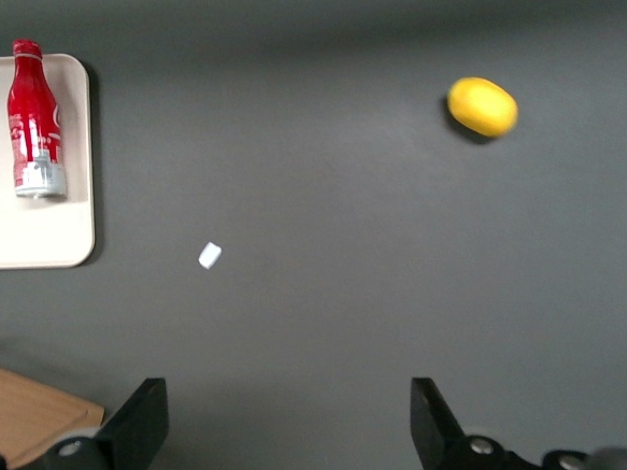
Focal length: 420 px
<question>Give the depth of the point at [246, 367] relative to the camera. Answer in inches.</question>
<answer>about 20.1 inches</answer>
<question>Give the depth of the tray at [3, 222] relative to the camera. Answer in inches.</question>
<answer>about 20.5 inches</answer>
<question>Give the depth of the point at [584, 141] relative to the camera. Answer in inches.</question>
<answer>about 20.0 inches</answer>
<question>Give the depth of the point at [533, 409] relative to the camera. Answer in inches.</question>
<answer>about 19.7 inches</answer>
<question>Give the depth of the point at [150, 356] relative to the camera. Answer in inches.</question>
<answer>about 20.2 inches</answer>
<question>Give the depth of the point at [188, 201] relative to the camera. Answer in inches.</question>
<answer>about 20.4 inches</answer>
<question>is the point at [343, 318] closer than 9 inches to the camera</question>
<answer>no</answer>
